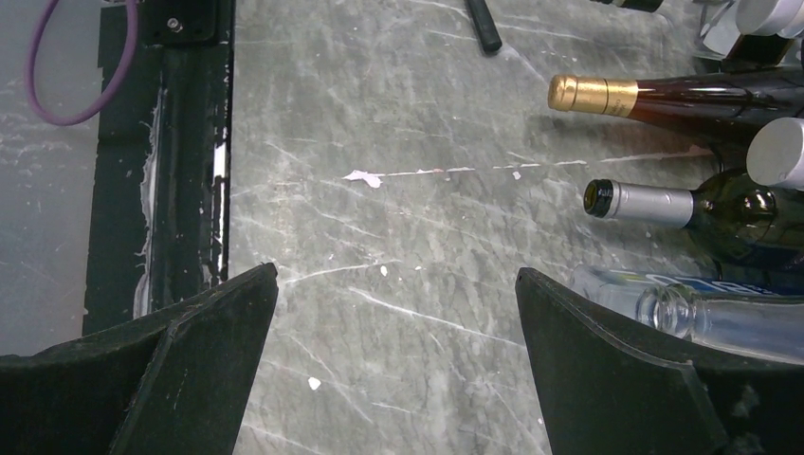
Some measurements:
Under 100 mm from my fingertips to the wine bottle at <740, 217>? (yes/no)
No
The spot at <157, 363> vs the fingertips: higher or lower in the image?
Lower
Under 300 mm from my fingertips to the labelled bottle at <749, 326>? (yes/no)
Yes
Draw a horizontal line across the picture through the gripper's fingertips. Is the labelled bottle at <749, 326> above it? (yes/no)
No
